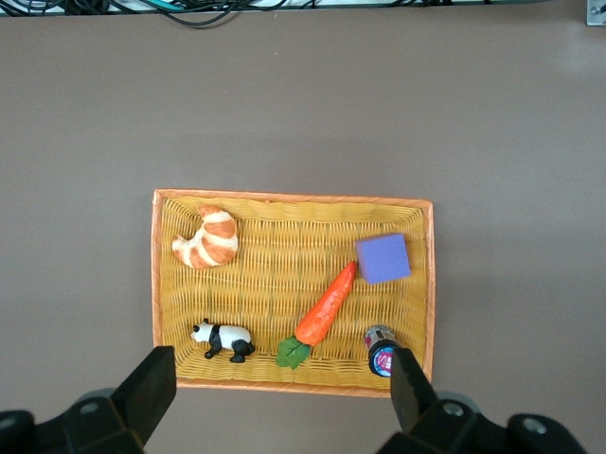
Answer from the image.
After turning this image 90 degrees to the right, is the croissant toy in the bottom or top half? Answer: Top
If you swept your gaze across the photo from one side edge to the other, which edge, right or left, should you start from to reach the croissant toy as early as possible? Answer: Left
